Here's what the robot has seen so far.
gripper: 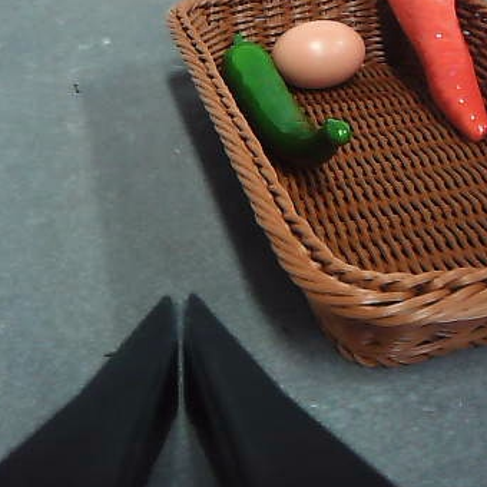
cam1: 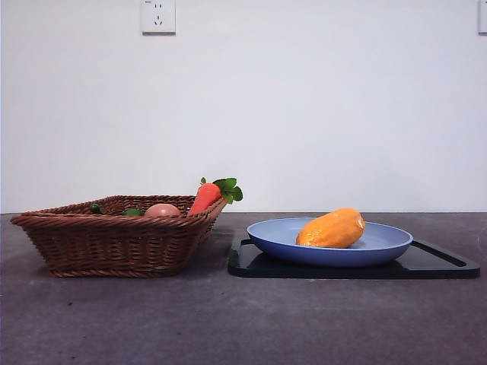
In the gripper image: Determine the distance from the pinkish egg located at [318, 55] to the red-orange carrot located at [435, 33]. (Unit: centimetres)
6.9
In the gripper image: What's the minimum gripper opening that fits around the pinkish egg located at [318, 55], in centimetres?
6.0
